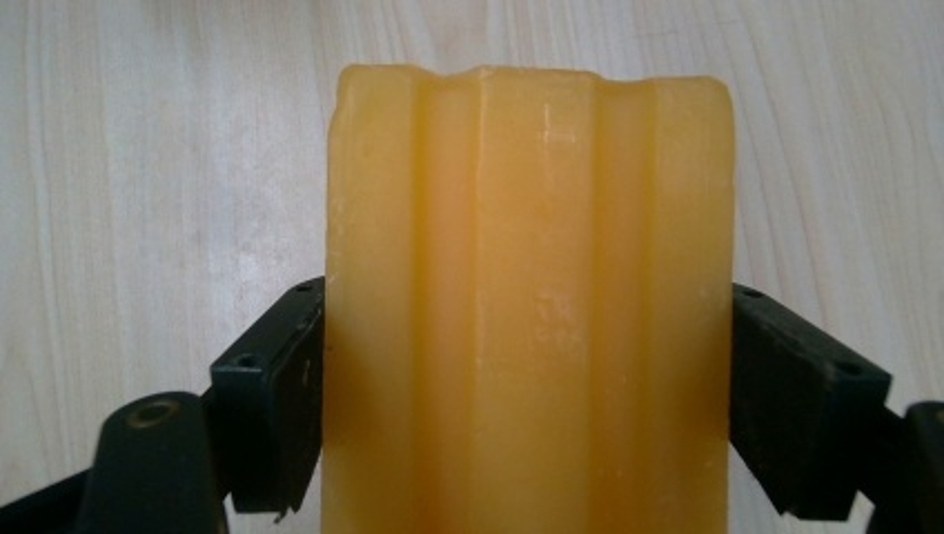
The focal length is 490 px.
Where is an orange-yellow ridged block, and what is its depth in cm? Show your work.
Pixel: (533, 188)
Edge pixels: (328, 299), (728, 306)
Span in the image = sqrt((728 - 328)^2 + (306 - 299)^2) = 400 px
Physical span: about 6.7 cm
Depth = focal length * physical span / span in the image = 490 * 6.7 / 400 = 8.2 cm
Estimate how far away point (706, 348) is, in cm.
7.9
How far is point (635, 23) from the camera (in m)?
0.199
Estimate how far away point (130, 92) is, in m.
0.188
